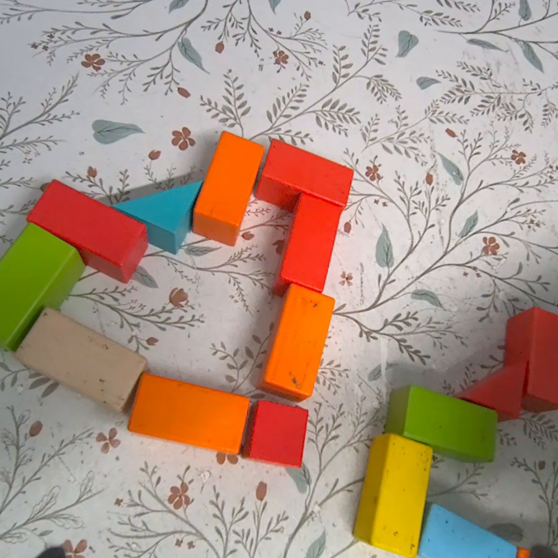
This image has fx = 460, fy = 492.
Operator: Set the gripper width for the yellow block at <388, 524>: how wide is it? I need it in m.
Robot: Somewhere near 0.035 m.
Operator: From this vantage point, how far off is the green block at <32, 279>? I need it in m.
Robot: Estimated at 0.245 m.
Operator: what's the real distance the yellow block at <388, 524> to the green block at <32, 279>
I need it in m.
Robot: Straight line: 0.229 m.
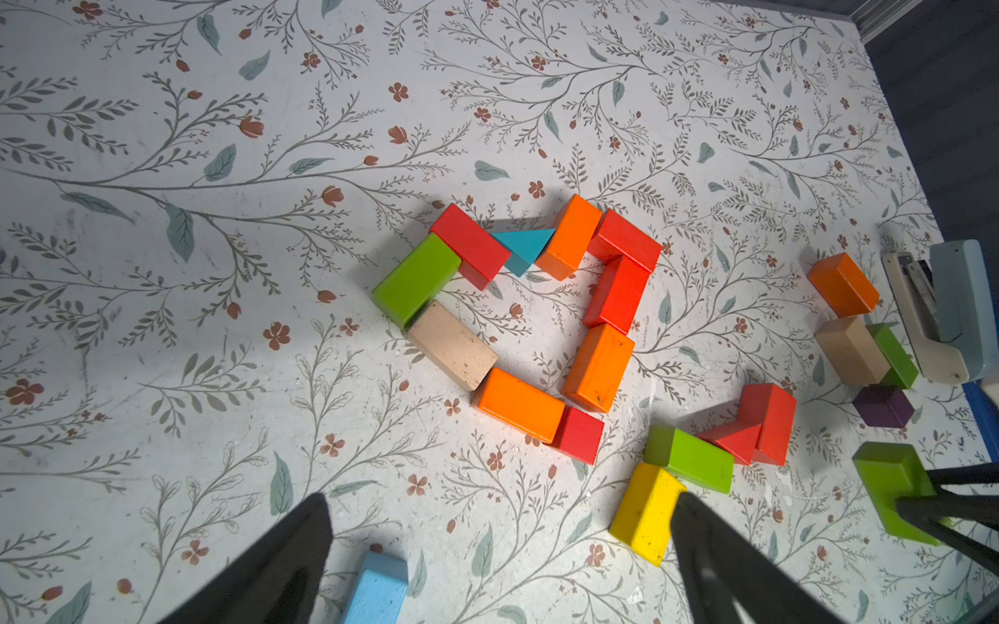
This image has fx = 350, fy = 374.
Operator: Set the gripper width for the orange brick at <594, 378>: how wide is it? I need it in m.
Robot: Somewhere near 0.037 m.
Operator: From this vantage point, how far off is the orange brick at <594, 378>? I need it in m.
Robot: Estimated at 0.265 m.
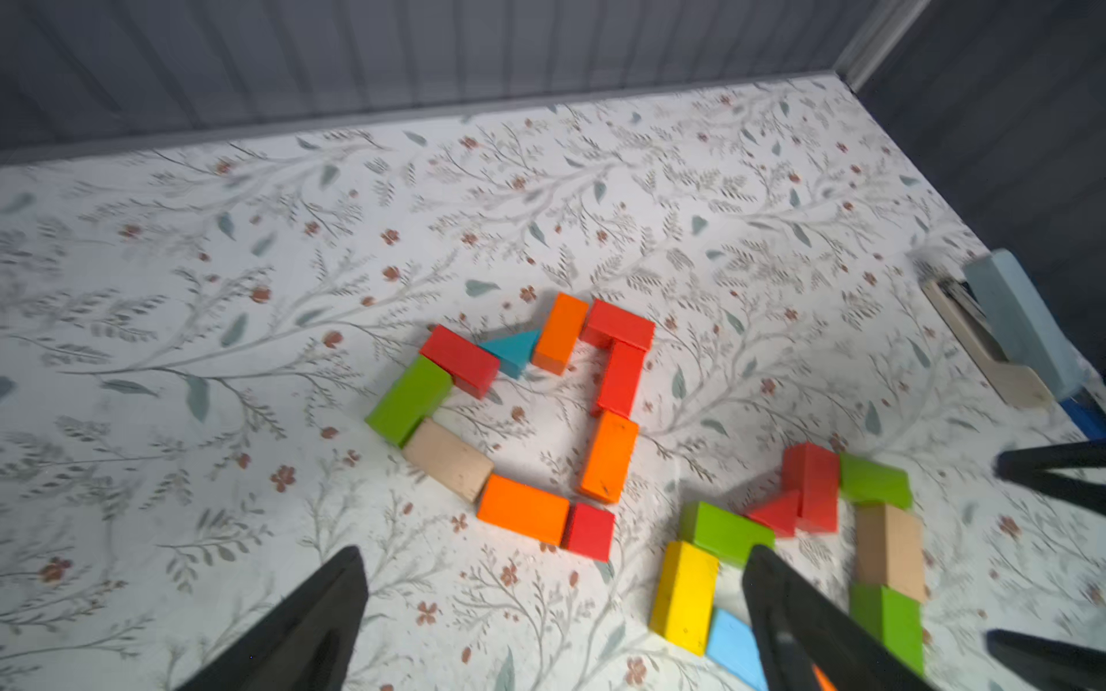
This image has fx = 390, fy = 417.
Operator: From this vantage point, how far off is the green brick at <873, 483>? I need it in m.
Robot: Estimated at 0.315 m.
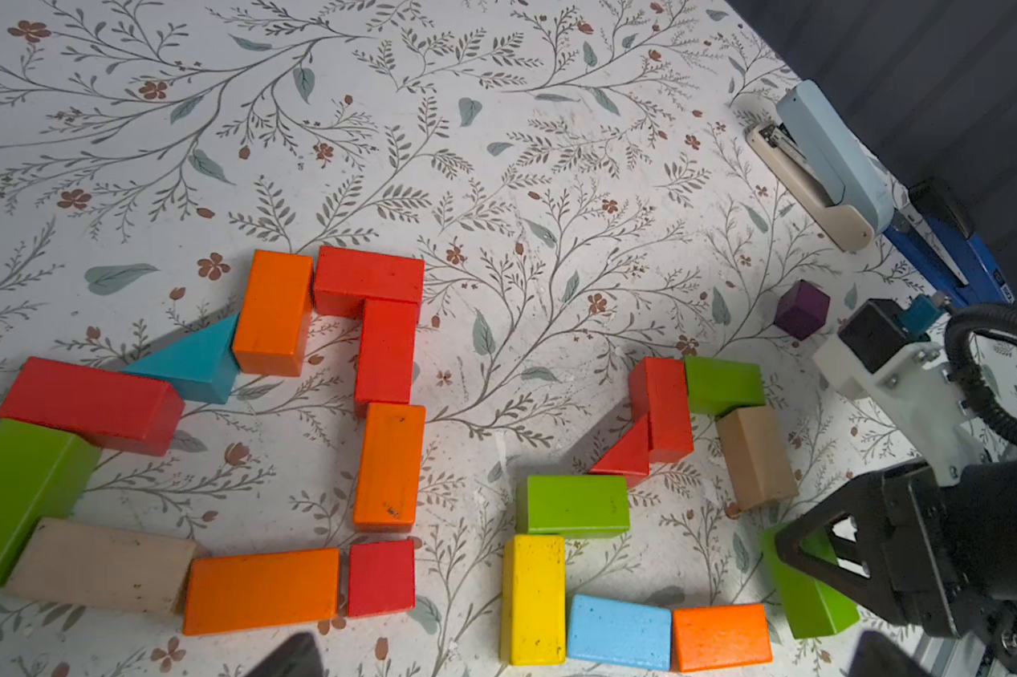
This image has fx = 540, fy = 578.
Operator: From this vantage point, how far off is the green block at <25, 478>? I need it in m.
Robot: Estimated at 0.229 m.
